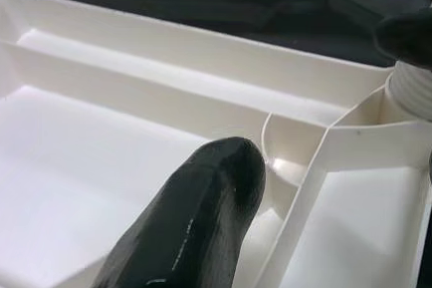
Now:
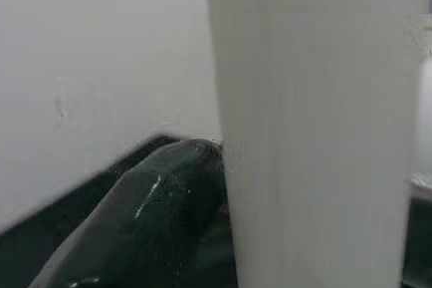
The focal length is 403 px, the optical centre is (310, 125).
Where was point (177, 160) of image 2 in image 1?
on the gripper
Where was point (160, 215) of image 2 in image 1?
on the gripper
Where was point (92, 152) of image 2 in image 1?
out of view
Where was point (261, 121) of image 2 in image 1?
moved
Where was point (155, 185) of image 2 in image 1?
on the gripper
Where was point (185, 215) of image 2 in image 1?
on the gripper
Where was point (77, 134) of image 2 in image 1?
out of view
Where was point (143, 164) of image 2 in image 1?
on the gripper
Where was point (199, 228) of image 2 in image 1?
on the gripper
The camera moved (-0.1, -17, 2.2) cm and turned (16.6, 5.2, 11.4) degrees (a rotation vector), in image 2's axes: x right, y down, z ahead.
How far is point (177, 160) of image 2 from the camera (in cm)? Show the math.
Same point in image 1: it moves with the camera, so can't triangulate
Depth ≈ 7.7 cm
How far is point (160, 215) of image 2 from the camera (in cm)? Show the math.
Same point in image 1: it moves with the camera, so can't triangulate
Depth ≈ 6.7 cm
